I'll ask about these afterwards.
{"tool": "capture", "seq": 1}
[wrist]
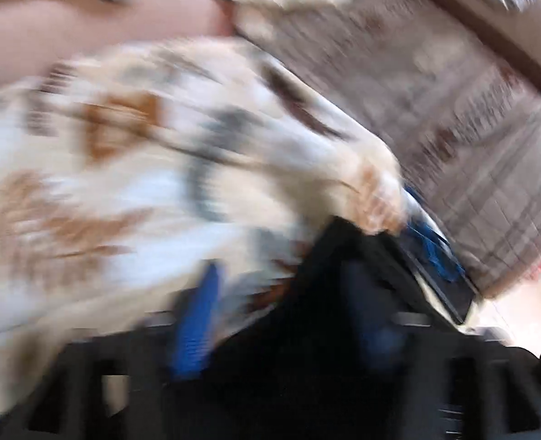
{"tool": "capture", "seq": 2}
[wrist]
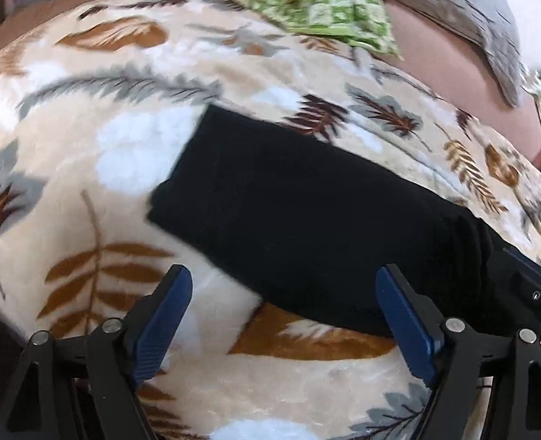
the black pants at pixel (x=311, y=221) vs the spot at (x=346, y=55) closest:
The black pants at pixel (x=311, y=221).
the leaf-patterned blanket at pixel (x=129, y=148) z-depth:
19 cm.
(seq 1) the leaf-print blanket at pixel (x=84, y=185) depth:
25 cm.
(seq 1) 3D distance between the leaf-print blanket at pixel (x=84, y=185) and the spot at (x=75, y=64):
27 cm.
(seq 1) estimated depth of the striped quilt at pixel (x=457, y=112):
36 cm.
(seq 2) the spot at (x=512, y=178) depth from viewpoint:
41 cm.
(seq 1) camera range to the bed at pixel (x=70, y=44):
31 cm.
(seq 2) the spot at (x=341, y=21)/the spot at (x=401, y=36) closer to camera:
The spot at (x=341, y=21).
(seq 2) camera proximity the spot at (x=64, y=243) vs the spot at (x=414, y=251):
The spot at (x=64, y=243).
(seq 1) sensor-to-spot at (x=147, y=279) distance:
23 cm.
